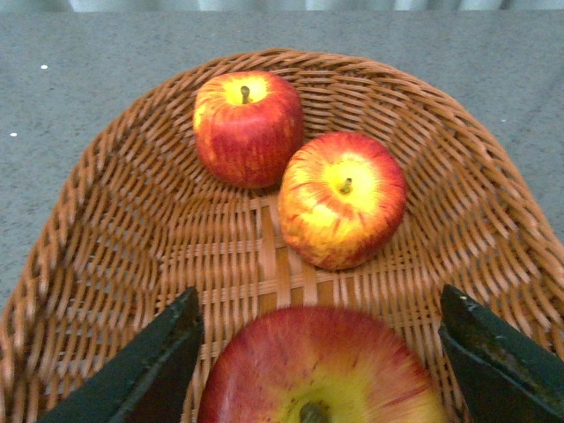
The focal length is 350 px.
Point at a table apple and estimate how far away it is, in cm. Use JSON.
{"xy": [248, 110], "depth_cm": 19.5}
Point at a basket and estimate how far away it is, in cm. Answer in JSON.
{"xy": [144, 226], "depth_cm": 21.7}
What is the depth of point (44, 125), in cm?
31.5
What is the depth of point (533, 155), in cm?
27.5
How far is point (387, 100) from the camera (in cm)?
23.4
